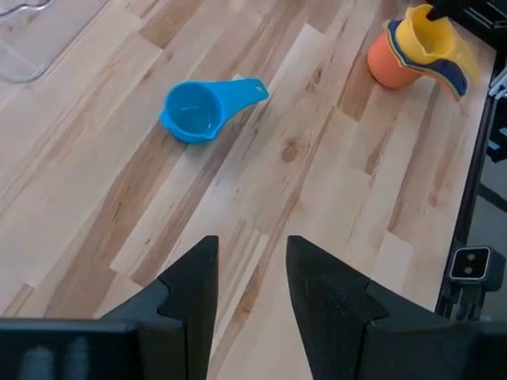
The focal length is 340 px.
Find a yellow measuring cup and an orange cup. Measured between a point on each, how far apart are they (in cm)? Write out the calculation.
Yellow measuring cup: pixel (429, 40), depth ≈ 45.8 cm
Orange cup: pixel (394, 75), depth ≈ 46.9 cm
Gap across the image ≈ 6.1 cm
Depth gap = 46.9 - 45.8 = 1.1 cm
Distance = √(gap across the image² + depth gap²) = √(6.1² + 1.1²) = 6.2 cm
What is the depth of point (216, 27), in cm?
44.9
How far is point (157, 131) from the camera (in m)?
0.39
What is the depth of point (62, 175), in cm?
34.6
